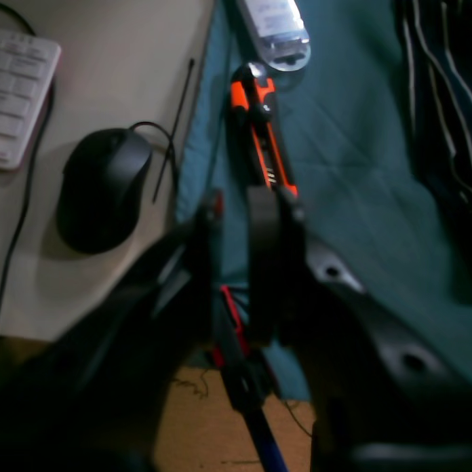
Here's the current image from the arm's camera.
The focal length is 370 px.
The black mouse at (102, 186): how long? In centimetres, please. Approx. 10.4 centimetres
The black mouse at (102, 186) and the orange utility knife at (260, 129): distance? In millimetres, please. Approx. 137 millimetres
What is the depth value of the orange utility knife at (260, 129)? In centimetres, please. Approx. 31.3 centimetres
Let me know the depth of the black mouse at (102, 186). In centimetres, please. Approx. 27.6 centimetres
